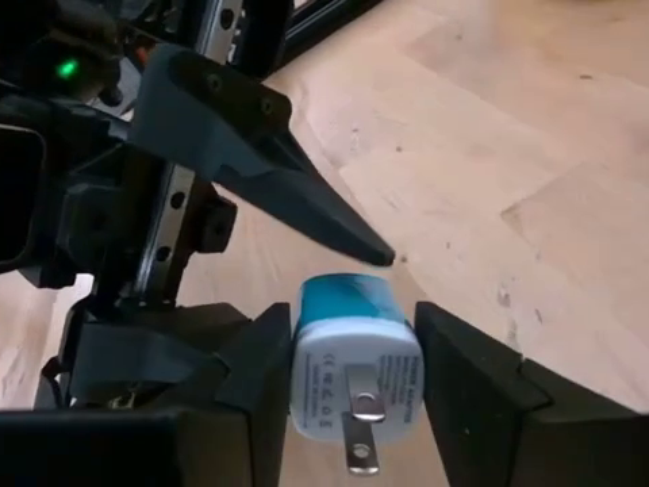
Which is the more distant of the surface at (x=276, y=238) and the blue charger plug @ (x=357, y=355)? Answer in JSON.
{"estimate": "surface at (x=276, y=238)"}
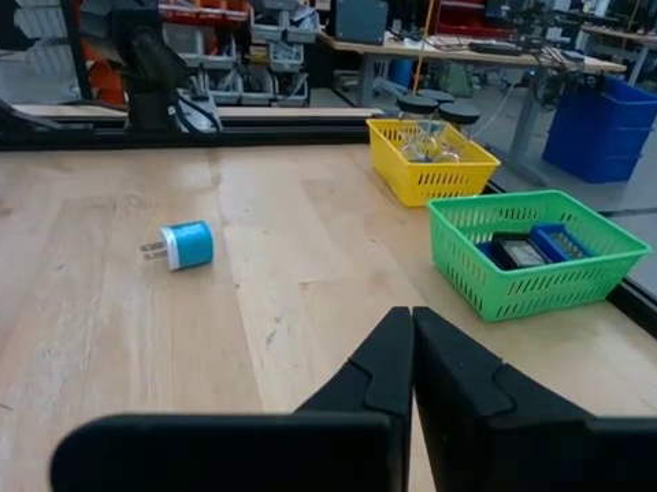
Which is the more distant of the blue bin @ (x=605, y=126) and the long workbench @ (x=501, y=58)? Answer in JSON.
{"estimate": "blue bin"}
